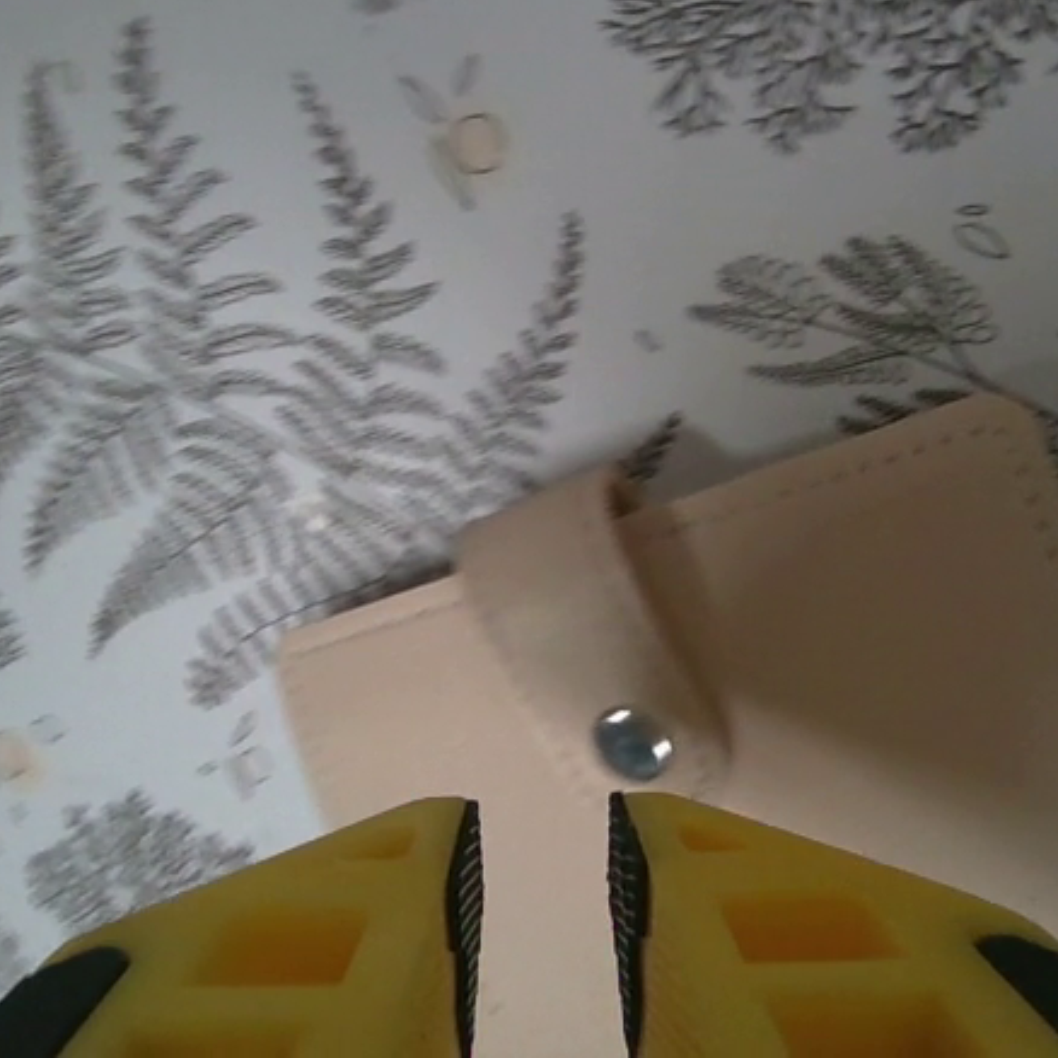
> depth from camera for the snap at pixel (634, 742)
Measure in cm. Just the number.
11.5
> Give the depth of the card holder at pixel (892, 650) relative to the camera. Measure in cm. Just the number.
10.7
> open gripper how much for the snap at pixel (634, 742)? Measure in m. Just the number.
0.010
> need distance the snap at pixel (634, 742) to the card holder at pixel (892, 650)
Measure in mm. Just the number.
32
